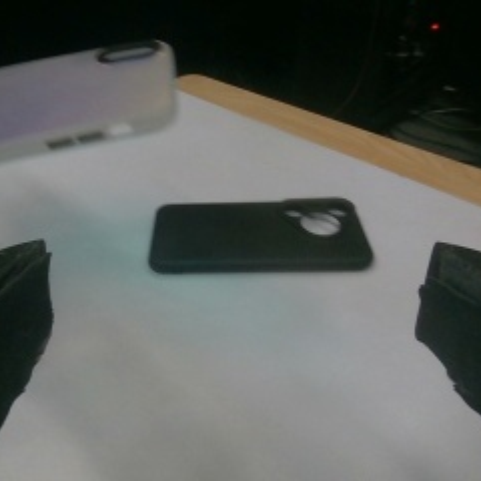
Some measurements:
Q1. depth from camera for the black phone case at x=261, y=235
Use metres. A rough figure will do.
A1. Depth: 0.33 m.

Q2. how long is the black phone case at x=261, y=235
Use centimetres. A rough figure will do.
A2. My estimate is 16 cm.

